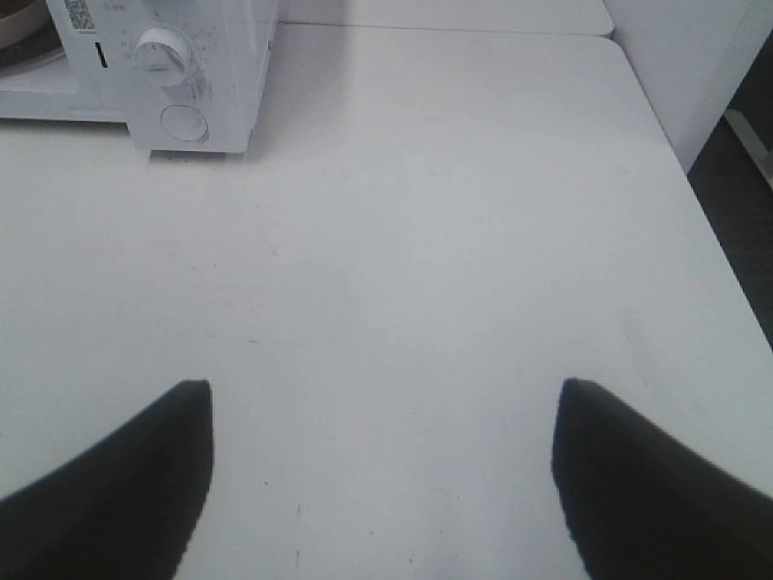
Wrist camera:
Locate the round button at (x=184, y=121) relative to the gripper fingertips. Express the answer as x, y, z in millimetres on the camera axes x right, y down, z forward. (-162, -148, 366)
